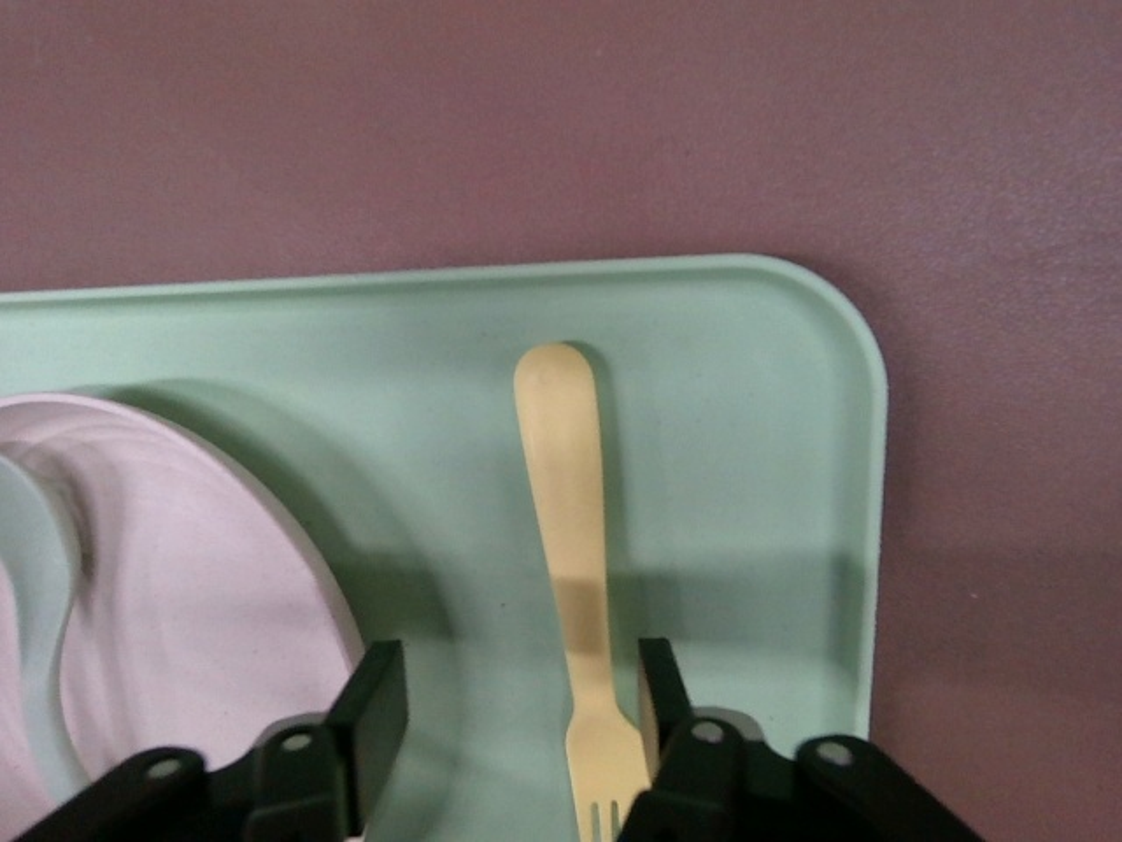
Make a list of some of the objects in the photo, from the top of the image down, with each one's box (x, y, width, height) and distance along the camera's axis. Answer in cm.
- light green tray: [0, 256, 887, 586], 17.3 cm
- yellow fork: [515, 344, 134, 498], 17.8 cm
- pink plate: [0, 393, 361, 445], 23.1 cm
- pale grey spoon: [0, 454, 89, 348], 22.7 cm

